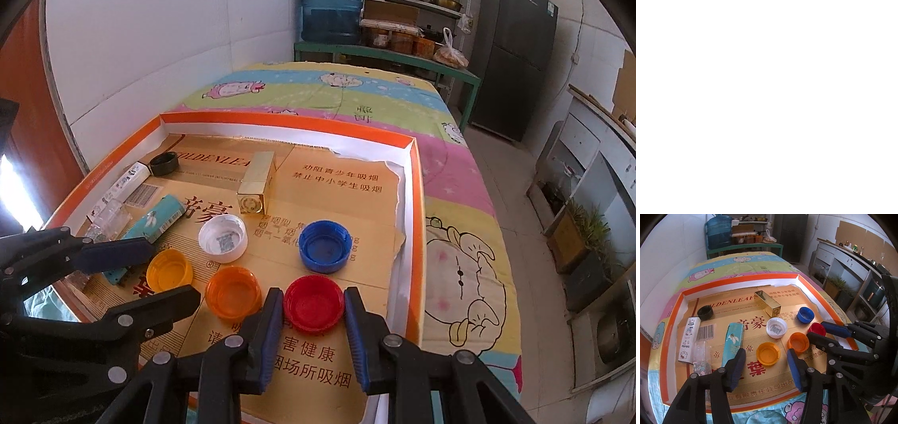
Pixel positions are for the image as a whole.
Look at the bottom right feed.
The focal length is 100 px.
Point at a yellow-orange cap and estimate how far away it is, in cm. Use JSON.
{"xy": [769, 353], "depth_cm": 12.7}
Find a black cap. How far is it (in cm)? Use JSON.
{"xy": [704, 312], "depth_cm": 15.1}
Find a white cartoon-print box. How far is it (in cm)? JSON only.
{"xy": [688, 339], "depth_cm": 11.4}
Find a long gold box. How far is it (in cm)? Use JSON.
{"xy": [768, 305], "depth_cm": 15.6}
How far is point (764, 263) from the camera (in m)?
0.35
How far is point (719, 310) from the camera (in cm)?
16.9
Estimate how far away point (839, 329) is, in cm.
12.4
